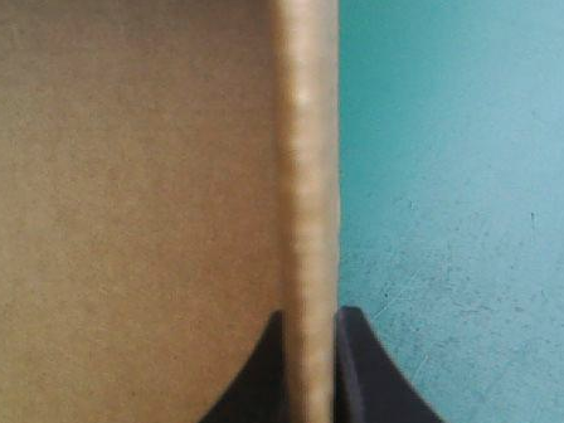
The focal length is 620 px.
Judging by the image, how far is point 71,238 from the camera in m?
0.18

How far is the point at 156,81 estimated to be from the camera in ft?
0.55

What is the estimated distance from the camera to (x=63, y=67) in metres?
0.17

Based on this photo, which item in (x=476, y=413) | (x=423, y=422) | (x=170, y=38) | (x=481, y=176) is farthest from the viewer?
(x=481, y=176)

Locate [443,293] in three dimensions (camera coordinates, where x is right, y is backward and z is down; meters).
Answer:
(0.111, -0.425, 0.057)

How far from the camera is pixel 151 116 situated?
0.17 m

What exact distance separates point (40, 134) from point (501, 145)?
1.216 ft

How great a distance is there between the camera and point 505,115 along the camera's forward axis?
47.4cm

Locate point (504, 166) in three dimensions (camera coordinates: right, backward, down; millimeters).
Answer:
(165, -456, -33)

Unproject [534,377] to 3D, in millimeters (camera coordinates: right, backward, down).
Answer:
(159, -391, 104)

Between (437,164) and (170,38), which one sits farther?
(437,164)

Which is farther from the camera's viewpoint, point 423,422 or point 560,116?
point 560,116

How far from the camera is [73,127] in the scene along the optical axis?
174 mm

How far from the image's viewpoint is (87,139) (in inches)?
6.85

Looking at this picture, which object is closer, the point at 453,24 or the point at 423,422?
the point at 423,422

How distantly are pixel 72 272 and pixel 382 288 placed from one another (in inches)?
11.35

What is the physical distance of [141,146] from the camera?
0.17 meters

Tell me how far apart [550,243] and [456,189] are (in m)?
0.07

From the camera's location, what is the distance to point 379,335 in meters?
0.42

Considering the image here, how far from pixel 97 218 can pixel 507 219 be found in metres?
0.34

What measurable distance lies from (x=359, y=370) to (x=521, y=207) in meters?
0.38

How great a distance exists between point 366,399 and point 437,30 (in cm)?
48.8

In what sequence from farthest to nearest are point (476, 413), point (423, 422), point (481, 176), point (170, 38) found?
1. point (481, 176)
2. point (476, 413)
3. point (170, 38)
4. point (423, 422)
